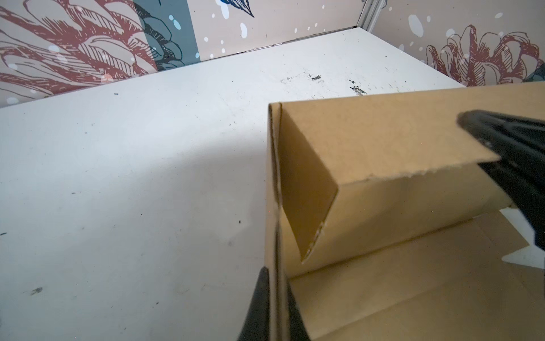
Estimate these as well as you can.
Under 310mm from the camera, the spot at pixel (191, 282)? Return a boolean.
True
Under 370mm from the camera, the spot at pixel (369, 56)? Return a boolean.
False
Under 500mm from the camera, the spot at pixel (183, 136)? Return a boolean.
True
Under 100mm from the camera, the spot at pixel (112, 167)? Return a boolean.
False
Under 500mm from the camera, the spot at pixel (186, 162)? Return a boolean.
True
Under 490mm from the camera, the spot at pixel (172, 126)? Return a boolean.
True
